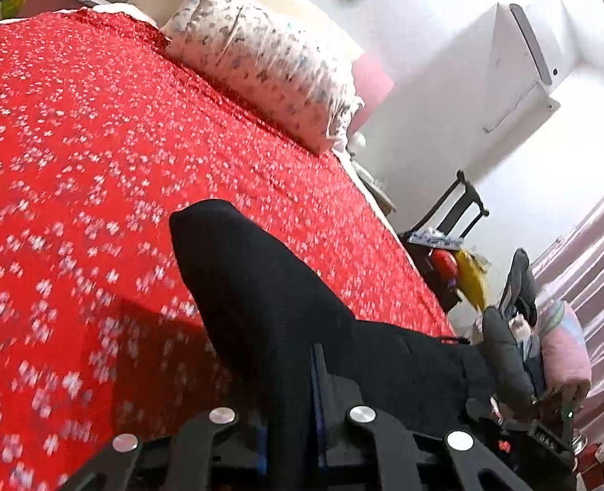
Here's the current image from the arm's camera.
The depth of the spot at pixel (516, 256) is 1.35 m.
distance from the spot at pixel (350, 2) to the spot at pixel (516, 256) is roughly 1.66 m
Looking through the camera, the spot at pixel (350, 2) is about 1.44 m away.
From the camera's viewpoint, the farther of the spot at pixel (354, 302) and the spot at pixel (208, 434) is the spot at pixel (354, 302).
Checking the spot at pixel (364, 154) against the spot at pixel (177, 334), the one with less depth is the spot at pixel (177, 334).
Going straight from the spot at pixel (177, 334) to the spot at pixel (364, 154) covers 2.10 m.
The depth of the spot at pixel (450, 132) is 2.15 m.
